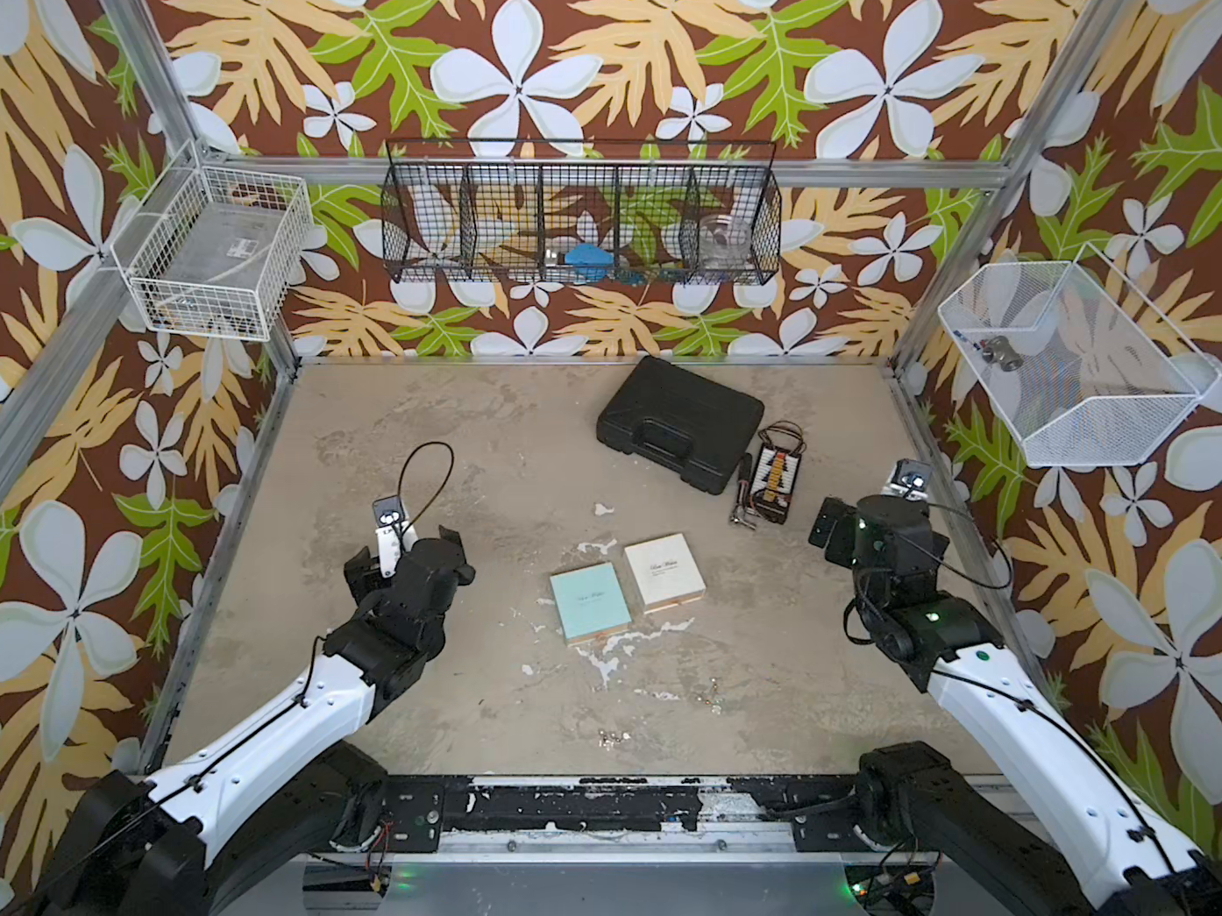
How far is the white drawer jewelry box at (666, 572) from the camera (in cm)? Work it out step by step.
True span ≈ 10.3 cm
Edges: (632, 582), (699, 561)
Span in the image = √((699 − 632)² + (582 − 561)²) = 70 px
Focal length ≈ 640 px
Distance = focal length × true span / span in the image = 640 × 10.3 / 70 = 94.2 cm
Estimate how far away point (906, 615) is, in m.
0.586
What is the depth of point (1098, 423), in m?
0.804
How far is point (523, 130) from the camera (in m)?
0.921
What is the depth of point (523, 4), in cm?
79.2
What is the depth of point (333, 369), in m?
1.250
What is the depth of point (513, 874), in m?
0.724
